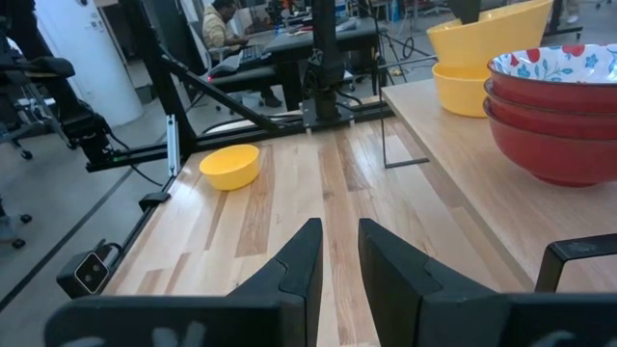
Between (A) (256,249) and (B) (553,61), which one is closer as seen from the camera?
(B) (553,61)

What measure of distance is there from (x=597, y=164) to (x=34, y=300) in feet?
7.558

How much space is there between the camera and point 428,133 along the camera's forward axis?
340mm

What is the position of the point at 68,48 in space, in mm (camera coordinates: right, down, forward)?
(-2506, -1325, 3220)

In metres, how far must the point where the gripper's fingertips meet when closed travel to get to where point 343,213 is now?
0.380

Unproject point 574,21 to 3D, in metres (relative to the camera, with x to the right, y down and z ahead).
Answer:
(3.285, -1.919, 3.855)

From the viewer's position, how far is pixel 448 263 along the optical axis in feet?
1.212

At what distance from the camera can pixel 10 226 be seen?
2129 millimetres

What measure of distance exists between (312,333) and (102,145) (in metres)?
0.895

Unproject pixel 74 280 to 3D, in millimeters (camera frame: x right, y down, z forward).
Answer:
(-297, 133, 391)

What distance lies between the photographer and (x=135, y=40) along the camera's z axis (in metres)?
0.665

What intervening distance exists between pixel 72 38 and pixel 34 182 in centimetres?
152.6

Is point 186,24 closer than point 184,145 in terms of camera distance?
No

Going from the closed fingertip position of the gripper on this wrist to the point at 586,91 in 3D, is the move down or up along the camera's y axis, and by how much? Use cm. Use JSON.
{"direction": "up", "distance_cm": 6.4}

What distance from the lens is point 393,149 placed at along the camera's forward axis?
2.053 ft

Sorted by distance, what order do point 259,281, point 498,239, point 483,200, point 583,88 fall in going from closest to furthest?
point 259,281
point 583,88
point 498,239
point 483,200

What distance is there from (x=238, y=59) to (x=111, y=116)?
117.03 inches

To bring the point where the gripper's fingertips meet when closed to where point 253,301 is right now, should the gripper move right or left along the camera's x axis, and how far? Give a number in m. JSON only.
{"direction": "left", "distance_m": 0.017}

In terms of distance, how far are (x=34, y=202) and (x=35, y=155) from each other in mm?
1446

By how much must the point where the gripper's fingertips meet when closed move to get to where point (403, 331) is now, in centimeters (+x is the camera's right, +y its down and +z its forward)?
(1.0, 1.6, -4.1)

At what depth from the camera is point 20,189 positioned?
9.475ft

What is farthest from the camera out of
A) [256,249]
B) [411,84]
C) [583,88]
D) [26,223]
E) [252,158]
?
[26,223]

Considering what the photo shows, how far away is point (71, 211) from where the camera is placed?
2381mm

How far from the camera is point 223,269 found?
42.7 centimetres

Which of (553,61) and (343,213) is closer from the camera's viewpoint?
(553,61)

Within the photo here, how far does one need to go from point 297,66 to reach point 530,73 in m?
1.009

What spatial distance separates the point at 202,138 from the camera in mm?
831
